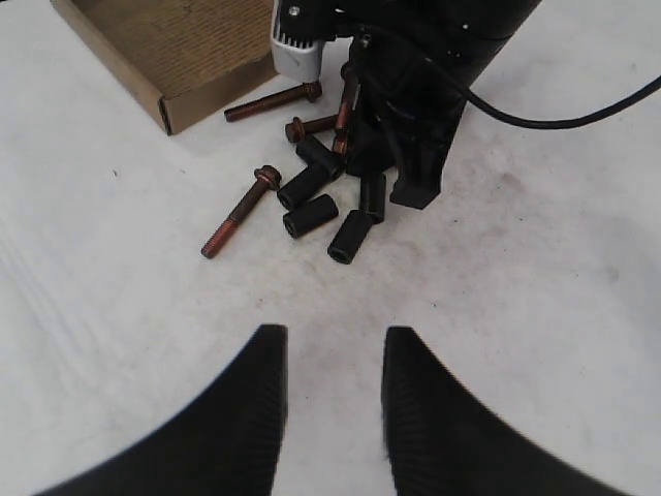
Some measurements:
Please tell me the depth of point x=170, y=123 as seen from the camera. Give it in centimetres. ~34.4 centimetres
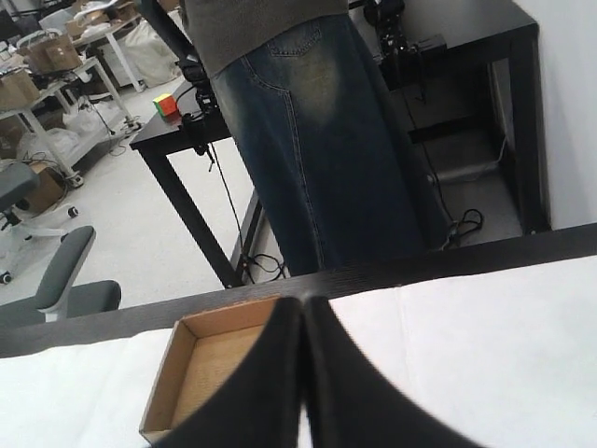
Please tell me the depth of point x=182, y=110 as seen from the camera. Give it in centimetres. ~144.3 centimetres
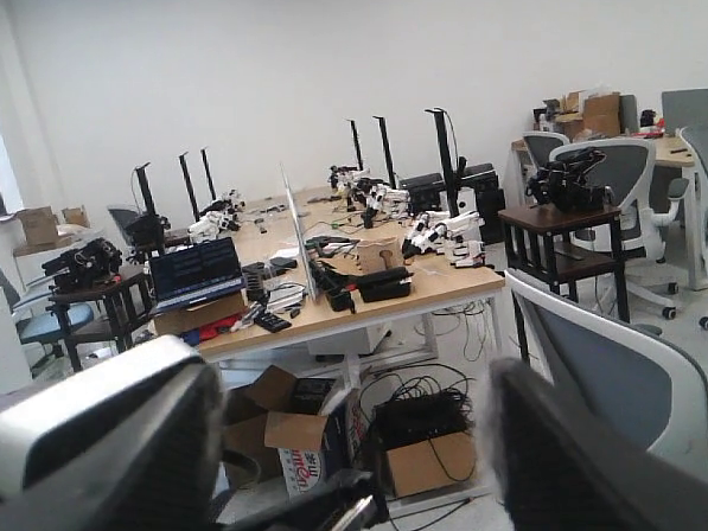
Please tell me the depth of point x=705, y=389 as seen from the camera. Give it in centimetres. ~82.7 centimetres
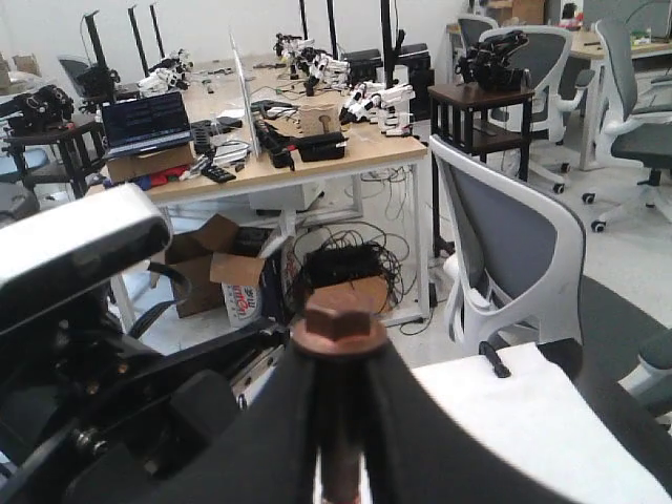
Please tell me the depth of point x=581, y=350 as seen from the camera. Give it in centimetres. ~83.7 centimetres
